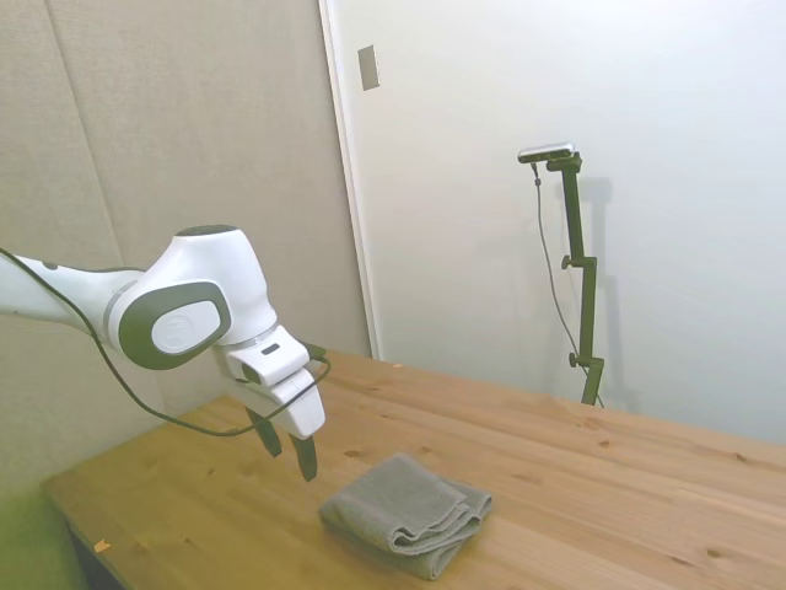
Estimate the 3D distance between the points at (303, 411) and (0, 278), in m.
0.329
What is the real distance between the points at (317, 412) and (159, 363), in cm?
18.5
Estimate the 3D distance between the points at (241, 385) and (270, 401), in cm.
7.4
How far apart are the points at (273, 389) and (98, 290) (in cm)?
22.4
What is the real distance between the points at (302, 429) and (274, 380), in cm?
7.0
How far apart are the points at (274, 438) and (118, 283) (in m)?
0.309
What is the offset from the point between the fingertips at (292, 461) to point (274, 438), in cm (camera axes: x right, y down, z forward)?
-3.1, -2.7, 2.1
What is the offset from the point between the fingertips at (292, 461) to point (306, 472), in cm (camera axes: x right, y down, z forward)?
2.7, 0.0, -4.2
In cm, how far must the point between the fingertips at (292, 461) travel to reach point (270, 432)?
5.4
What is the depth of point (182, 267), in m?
0.511
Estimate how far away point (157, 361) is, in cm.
48.9
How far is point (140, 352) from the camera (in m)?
0.479
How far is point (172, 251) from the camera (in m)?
0.524
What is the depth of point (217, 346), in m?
0.570
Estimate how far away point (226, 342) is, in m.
0.563
